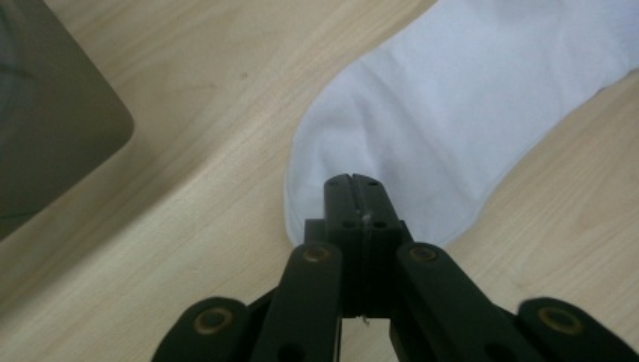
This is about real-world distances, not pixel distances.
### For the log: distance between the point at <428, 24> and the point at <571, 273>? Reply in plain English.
Measured in 3D, the distance from the point at <428, 24> to the point at <571, 273> is 14.4 centimetres.

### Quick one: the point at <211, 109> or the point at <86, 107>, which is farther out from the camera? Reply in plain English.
Between the point at <86, 107> and the point at <211, 109>, the more distant from the lens is the point at <211, 109>.

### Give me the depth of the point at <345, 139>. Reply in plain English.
The point at <345, 139> has a depth from the camera of 14.5 centimetres.

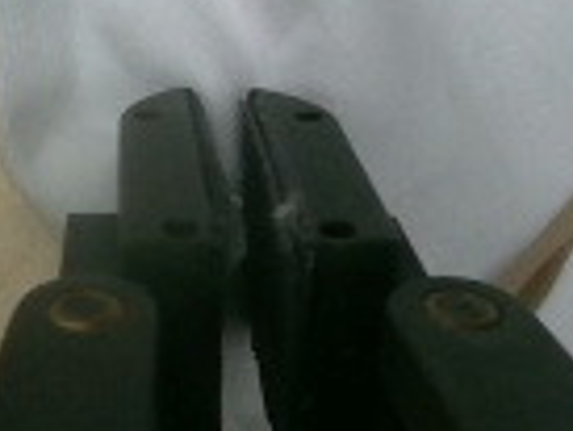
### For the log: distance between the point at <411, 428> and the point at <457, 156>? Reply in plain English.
Measured in 3D, the distance from the point at <411, 428> to the point at <457, 156> is 5.0 centimetres.

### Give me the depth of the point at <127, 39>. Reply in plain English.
The point at <127, 39> has a depth from the camera of 10.4 centimetres.

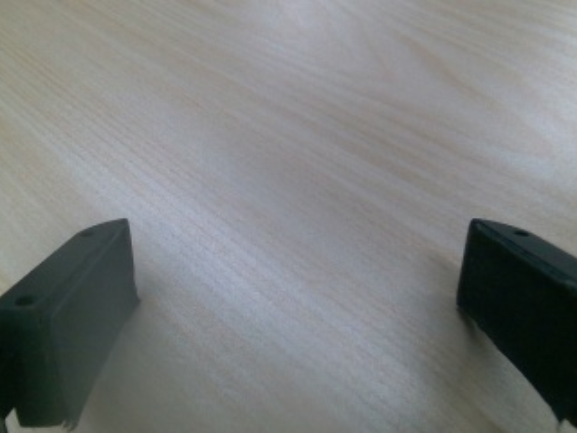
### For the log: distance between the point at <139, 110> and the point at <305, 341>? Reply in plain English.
Measured in 3D, the distance from the point at <139, 110> to the point at <305, 341> is 9.1 centimetres.

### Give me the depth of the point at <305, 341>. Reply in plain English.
The point at <305, 341> has a depth from the camera of 9.7 centimetres.

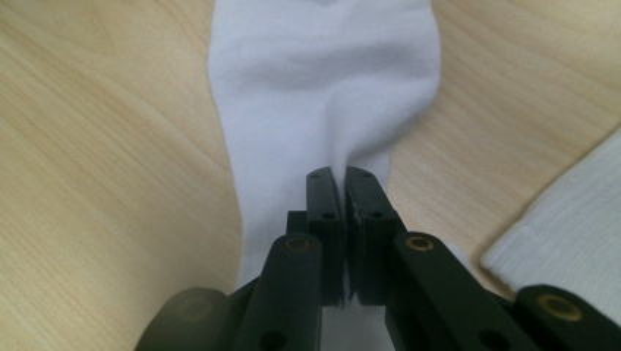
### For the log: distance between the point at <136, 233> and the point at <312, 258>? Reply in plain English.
Measured in 3D, the distance from the point at <136, 233> to the point at <312, 258> is 8.5 centimetres.

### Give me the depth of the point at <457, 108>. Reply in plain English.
The point at <457, 108> has a depth from the camera of 12.1 centimetres.

